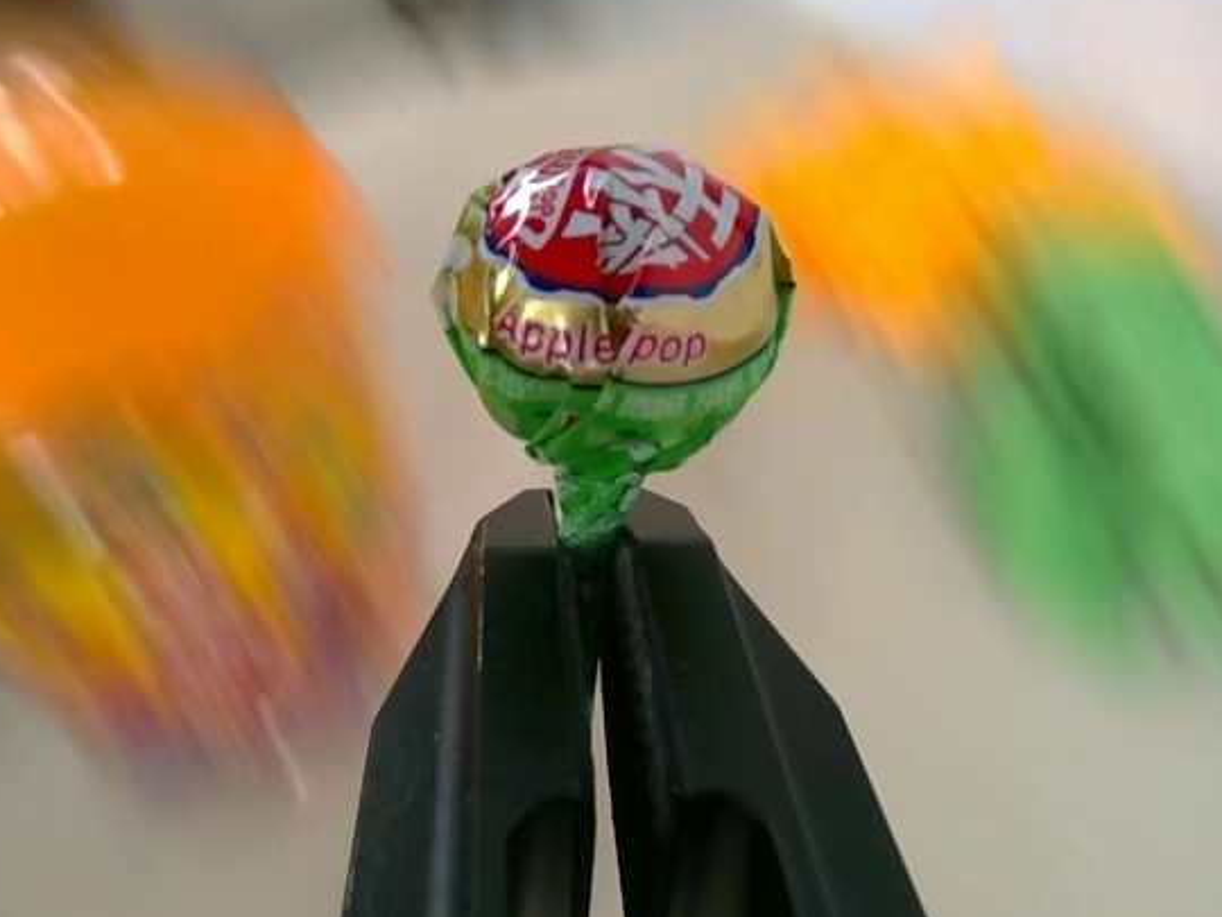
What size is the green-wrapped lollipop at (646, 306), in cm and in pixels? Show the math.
Physical size ≈ 2.8 cm
Endpoints: (482, 400), (772, 235)
Size in pixels = √((772 - 482)² + (400 - 235)²) = 334 px
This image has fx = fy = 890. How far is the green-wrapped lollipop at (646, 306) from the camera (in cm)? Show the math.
Depth = focal length · physical size / size in pixels = 890 · 2.8 / 334 = 7.5 cm
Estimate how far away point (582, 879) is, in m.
0.062
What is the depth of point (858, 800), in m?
0.060
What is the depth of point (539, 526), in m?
0.081
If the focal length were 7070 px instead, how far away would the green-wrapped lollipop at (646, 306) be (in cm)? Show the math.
Depth = focal length · physical size / size in pixels = 7070 · 2.8 / 334 = 59.3 cm
